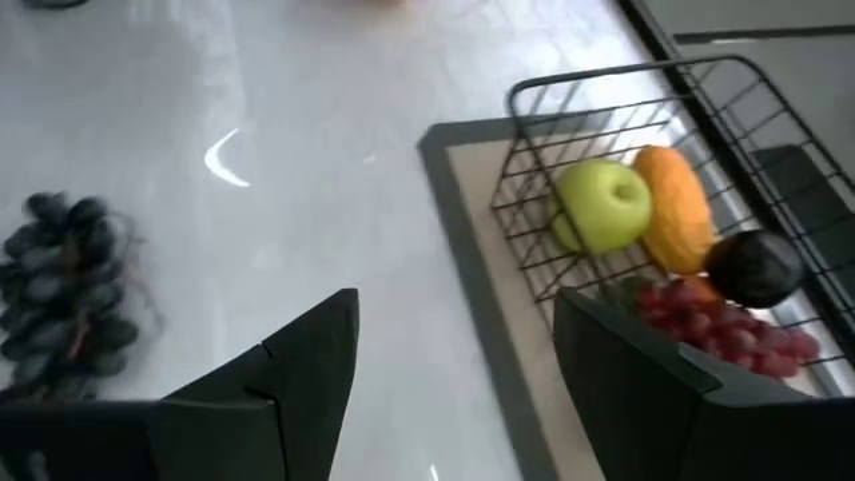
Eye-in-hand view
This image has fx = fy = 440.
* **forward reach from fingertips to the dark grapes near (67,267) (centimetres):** 12.9
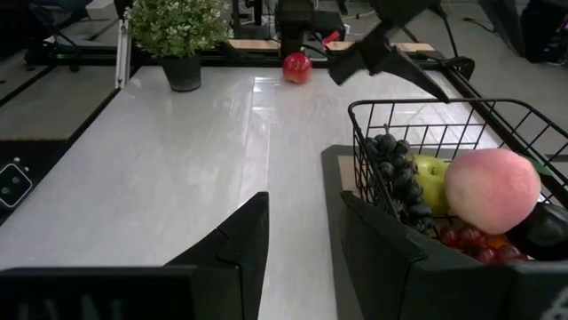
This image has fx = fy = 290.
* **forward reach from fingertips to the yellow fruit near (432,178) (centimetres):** 20.1
